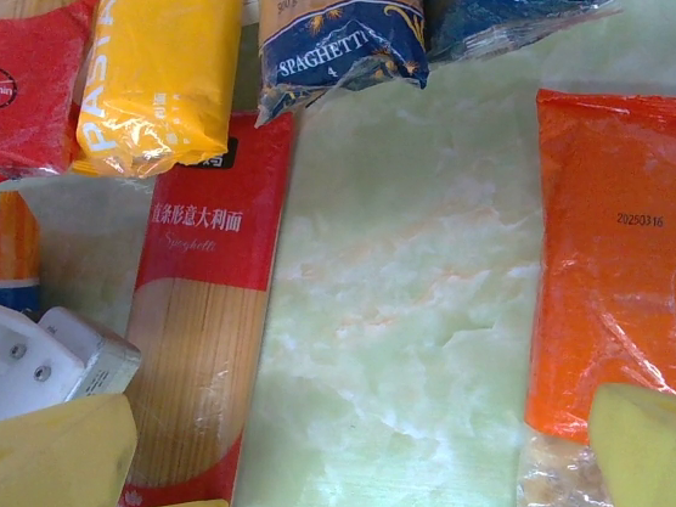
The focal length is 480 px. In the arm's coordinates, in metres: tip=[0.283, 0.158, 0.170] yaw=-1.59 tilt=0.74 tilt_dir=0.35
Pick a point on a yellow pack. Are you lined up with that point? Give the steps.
Yellow pack: at (158, 93)
Spot straight below the gripper: (459, 369)
Offset right in the picture ~ -0.109 m
Offset up in the picture ~ 0.123 m
Picture right, in the arm's axes = (cos(yaw), sin(yaw)) = (cos(-1.59), sin(-1.59)) = (-0.019, -1.000)
Picture up, in the arm's axes = (-sin(yaw), cos(yaw)) = (1.000, -0.019)
Move = offset right * picture right + offset up * picture up = -0.109 * (-0.019, -1.000) + 0.123 * (1.000, -0.019) = (0.125, 0.107) m
New position = tip + move = (0.283, 0.158) + (0.125, 0.107) = (0.408, 0.265) m
Length of the move = sqrt(0.125**2 + 0.107**2) = 0.165 m
Lined up (within 0.02 m)? 0.165 >= 0.02, so no
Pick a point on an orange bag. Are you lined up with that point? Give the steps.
Orange bag: at (638, 292)
Spot straight below the gripper: (459, 369)
Offset right in the picture ~ 0.076 m
Offset up in the picture ~ 0.030 m
Picture right, in the arm's axes = (cos(yaw), sin(yaw)) = (cos(-1.59), sin(-1.59)) = (-0.019, -1.000)
Picture up, in the arm's axes = (-sin(yaw), cos(yaw)) = (1.000, -0.019)
Move = offset right * picture right + offset up * picture up = 0.076 * (-0.019, -1.000) + 0.030 * (1.000, -0.019) = (0.029, -0.077) m
New position = tip + move = (0.283, 0.158) + (0.029, -0.077) = (0.312, 0.081) m
Length of the move = sqrt(0.029**2 + (-0.077)**2) = 0.082 m
Lined up (within 0.02 m)? 0.082 >= 0.02, so no
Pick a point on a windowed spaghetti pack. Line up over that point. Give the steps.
Windowed spaghetti pack: at (26, 28)
Spot straight below the gripper: (459, 369)
Offset right in the picture ~ -0.192 m
Offset up in the picture ~ 0.173 m
Picture right, in the arm's axes = (cos(yaw), sin(yaw)) = (cos(-1.59), sin(-1.59)) = (-0.019, -1.000)
Picture up, in the arm's axes = (-sin(yaw), cos(yaw)) = (1.000, -0.019)
Move = offset right * picture right + offset up * picture up = -0.192 * (-0.019, -1.000) + 0.173 * (1.000, -0.019) = (0.177, 0.189) m
New position = tip + move = (0.283, 0.158) + (0.177, 0.189) = (0.460, 0.347) m
Length of the move = sqrt(0.177**2 + 0.189**2) = 0.259 m
Lined up already (within 0.02 m)? 0.259 >= 0.02, so no
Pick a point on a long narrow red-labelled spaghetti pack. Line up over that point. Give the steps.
Long narrow red-labelled spaghetti pack: at (212, 232)
Spot straight below the gripper: (459, 369)
Offset right in the picture ~ -0.128 m
Offset up in the picture ~ 0.076 m
Picture right, in the arm's axes = (cos(yaw), sin(yaw)) = (cos(-1.59), sin(-1.59)) = (-0.019, -1.000)
Picture up, in the arm's axes = (-sin(yaw), cos(yaw)) = (1.000, -0.019)
Move = offset right * picture right + offset up * picture up = -0.128 * (-0.019, -1.000) + 0.076 * (1.000, -0.019) = (0.078, 0.127) m
New position = tip + move = (0.283, 0.158) + (0.078, 0.127) = (0.361, 0.285) m
Length of the move = sqrt(0.078**2 + 0.127**2) = 0.149 m
Lined up already (within 0.02 m)? 0.149 >= 0.02, so no
